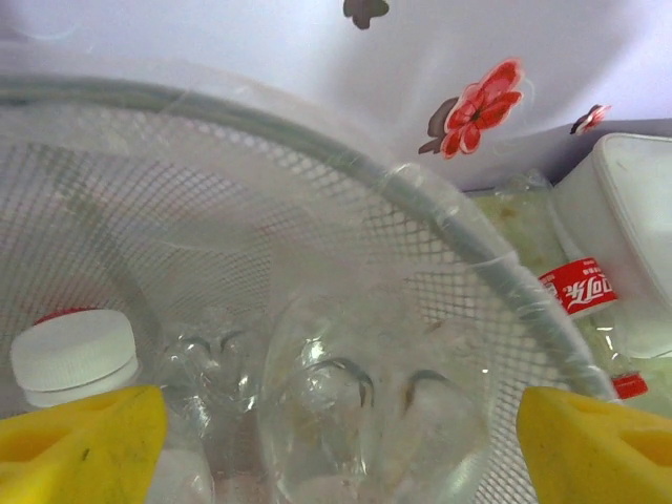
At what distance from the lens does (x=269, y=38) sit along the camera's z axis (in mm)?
271

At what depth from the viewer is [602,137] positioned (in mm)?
487

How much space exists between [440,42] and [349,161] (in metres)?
0.249

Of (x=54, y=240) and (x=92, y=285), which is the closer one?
(x=54, y=240)

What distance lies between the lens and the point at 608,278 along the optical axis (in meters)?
0.415

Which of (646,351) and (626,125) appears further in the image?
(626,125)

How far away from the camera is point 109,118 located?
110 millimetres

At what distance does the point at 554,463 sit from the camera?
0.071m

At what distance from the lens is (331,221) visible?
123 mm

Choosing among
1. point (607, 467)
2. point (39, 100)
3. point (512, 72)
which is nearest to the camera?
point (607, 467)

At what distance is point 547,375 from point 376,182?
0.216 ft

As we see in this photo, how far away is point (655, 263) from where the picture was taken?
1.235 feet

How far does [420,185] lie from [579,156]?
0.504 m

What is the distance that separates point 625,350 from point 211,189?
1.546ft

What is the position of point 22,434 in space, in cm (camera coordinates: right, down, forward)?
(-4.9, 2.9, 6.4)

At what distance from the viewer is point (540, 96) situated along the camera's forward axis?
39.4cm

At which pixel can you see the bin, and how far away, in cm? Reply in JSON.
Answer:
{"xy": [441, 225], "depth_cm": 11.0}

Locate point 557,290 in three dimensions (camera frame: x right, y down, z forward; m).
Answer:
(0.217, 0.038, 0.403)
